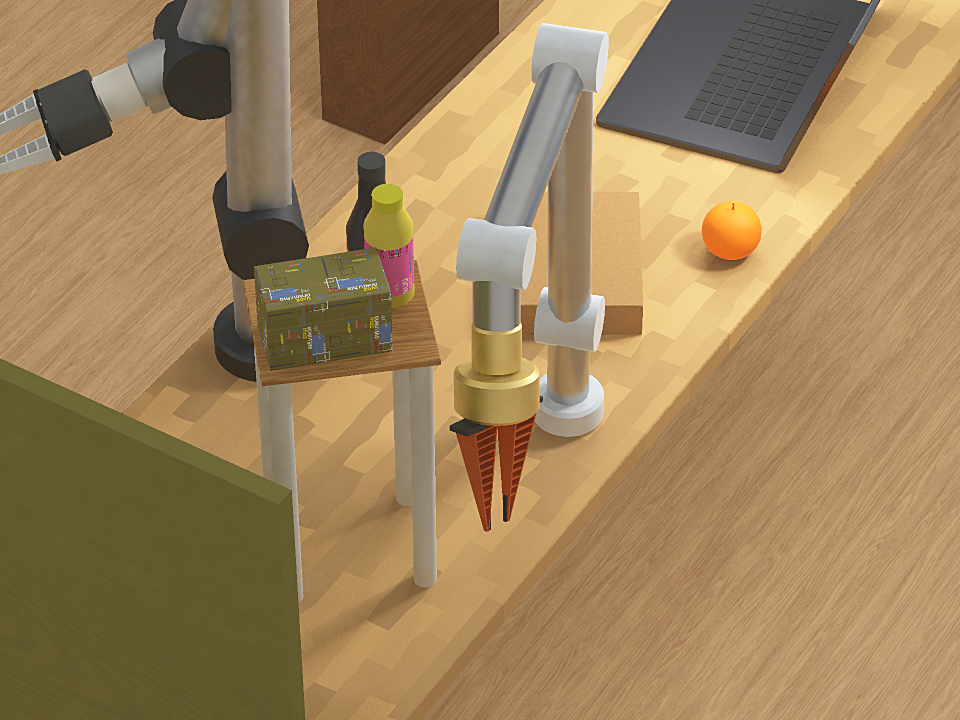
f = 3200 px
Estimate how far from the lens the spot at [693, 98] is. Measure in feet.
12.7 ft.

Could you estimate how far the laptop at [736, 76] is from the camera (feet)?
12.7 ft.

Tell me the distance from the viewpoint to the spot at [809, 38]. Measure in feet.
12.9 ft.

